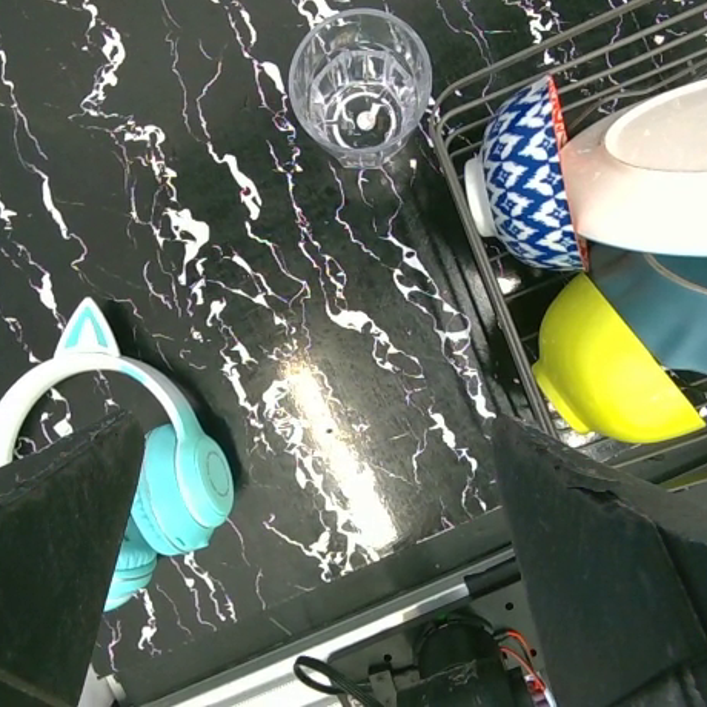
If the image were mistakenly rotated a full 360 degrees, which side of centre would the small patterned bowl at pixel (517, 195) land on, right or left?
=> Right.
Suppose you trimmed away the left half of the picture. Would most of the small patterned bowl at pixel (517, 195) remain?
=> Yes.
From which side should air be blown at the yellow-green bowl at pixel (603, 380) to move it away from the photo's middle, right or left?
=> Left.
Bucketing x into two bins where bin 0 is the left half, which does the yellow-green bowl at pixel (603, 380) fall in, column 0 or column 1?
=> Column 1.
